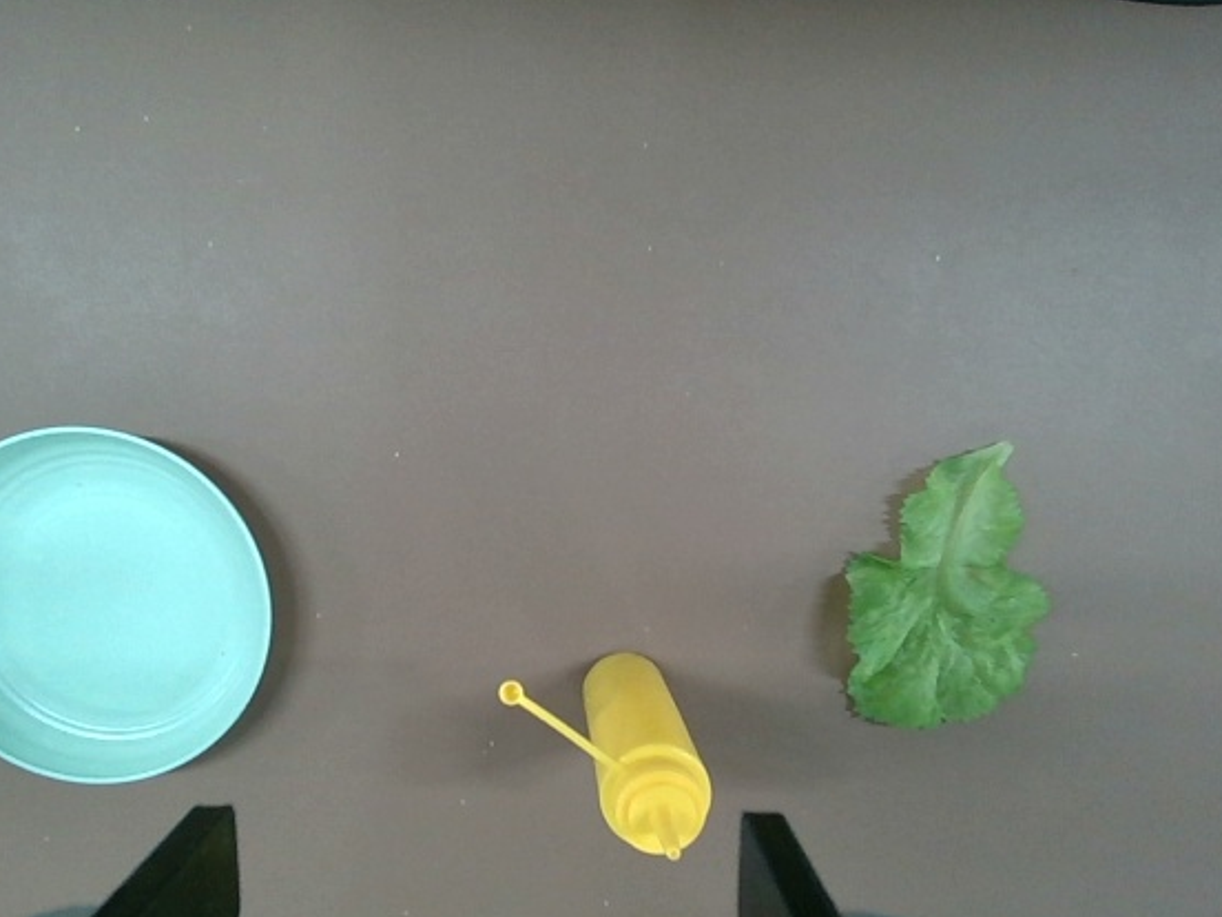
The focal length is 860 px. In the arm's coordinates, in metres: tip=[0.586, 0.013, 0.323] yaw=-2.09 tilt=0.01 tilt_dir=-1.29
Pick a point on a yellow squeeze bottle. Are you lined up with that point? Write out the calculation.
Yellow squeeze bottle: at (640, 760)
Spot straight below the gripper: (521, 565)
Offset right in the image ~ 0.050 m
Offset up in the image ~ -0.062 m
Image right, in the arm's axes = (cos(yaw), sin(yaw)) = (cos(-2.09), sin(-2.09)) = (-0.496, -0.868)
Image up, in the arm's axes = (-sin(yaw), cos(yaw)) = (0.868, -0.496)
Move = offset right * image right + offset up * image up = 0.050 * (-0.496, -0.868) + (-0.062) * (0.868, -0.496) = (-0.079, -0.013) m
Target = tip + move = (0.586, 0.013) + (-0.079, -0.013) = (0.507, 0.000) m
Length of the move = sqrt((-0.079)**2 + (-0.013)**2) = 0.080 m
Lined up (within 0.02 m)? 0.080 >= 0.02, so no
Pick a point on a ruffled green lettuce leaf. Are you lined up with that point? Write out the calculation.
Ruffled green lettuce leaf: at (948, 592)
Spot straight below the gripper: (521, 565)
Offset right in the image ~ 0.238 m
Offset up in the image ~ -0.017 m
Image right, in the arm's axes = (cos(yaw), sin(yaw)) = (cos(-2.09), sin(-2.09)) = (-0.496, -0.868)
Image up, in the arm's axes = (-sin(yaw), cos(yaw)) = (0.868, -0.496)
Move = offset right * image right + offset up * image up = 0.238 * (-0.496, -0.868) + (-0.017) * (0.868, -0.496) = (-0.133, -0.198) m
Target = tip + move = (0.586, 0.013) + (-0.133, -0.198) = (0.453, -0.185) m
Length of the move = sqrt((-0.133)**2 + (-0.198)**2) = 0.239 m
Lined up (within 0.02 m)? 0.239 >= 0.02, so no
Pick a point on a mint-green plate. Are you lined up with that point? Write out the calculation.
Mint-green plate: at (87, 608)
Spot straight below the gripper: (521, 565)
Offset right in the image ~ -0.245 m
Offset up in the image ~ -0.020 m
Image right, in the arm's axes = (cos(yaw), sin(yaw)) = (cos(-2.09), sin(-2.09)) = (-0.496, -0.868)
Image up, in the arm's axes = (-sin(yaw), cos(yaw)) = (0.868, -0.496)
Move = offset right * image right + offset up * image up = -0.245 * (-0.496, -0.868) + (-0.020) * (0.868, -0.496) = (0.104, 0.223) m
Target = tip + move = (0.586, 0.013) + (0.104, 0.223) = (0.690, 0.236) m
Length of the move = sqrt(0.104**2 + 0.223**2) = 0.246 m
Lined up (within 0.02 m)? 0.246 >= 0.02, so no
